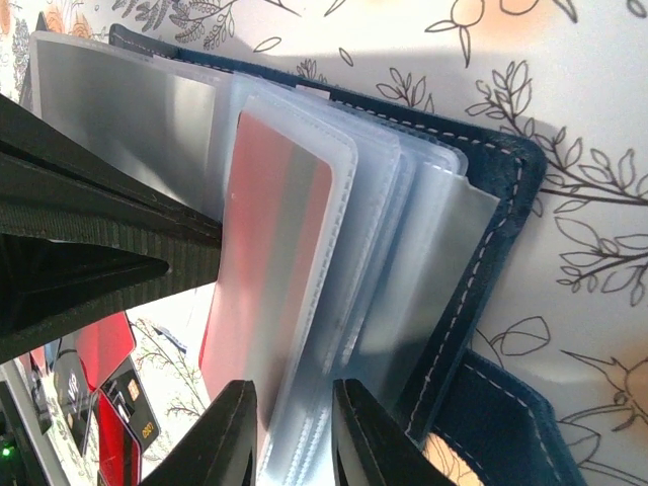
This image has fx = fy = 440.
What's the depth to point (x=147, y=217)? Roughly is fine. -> around 111 mm
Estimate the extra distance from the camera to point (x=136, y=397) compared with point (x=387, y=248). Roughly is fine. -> around 121 mm
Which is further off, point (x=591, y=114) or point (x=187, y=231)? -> point (x=187, y=231)
